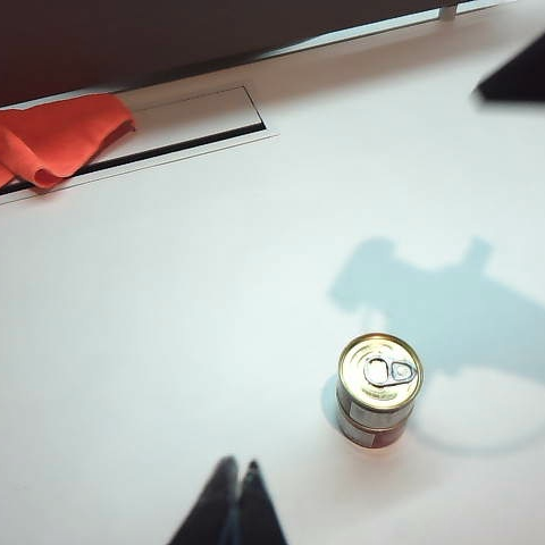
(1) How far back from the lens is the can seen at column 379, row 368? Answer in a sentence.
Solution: It's about 0.336 meters away.
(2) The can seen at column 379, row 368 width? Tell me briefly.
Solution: roughly 0.049 meters
